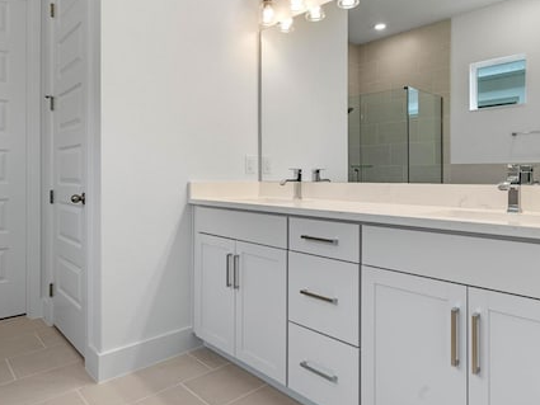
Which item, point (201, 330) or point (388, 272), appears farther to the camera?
point (201, 330)

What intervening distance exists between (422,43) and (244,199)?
1.17m

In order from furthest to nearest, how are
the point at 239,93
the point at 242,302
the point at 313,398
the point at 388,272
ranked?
1. the point at 239,93
2. the point at 242,302
3. the point at 313,398
4. the point at 388,272

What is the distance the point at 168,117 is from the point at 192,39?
46 cm

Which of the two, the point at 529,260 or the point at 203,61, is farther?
the point at 203,61

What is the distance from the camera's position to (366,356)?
1.36 meters

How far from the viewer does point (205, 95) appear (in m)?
2.20

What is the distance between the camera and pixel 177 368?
2025mm

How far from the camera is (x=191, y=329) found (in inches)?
87.2

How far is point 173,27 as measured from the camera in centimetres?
206

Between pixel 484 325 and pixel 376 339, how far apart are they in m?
0.35

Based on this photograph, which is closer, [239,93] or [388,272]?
[388,272]

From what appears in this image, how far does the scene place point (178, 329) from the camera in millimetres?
2168

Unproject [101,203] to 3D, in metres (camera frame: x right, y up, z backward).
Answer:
(-0.79, 0.00, -1.86)

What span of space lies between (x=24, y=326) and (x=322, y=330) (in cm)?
207

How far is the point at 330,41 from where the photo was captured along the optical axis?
2177 millimetres

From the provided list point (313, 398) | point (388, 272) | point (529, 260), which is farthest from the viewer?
point (313, 398)

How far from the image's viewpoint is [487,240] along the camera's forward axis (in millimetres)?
1067

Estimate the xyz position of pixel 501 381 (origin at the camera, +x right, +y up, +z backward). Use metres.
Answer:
(0.59, -0.46, -1.06)

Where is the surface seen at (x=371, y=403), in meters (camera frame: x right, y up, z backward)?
(0.33, -0.65, -1.35)

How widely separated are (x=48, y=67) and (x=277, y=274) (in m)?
2.12

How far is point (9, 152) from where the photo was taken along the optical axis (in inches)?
103

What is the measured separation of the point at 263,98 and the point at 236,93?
0.18 m
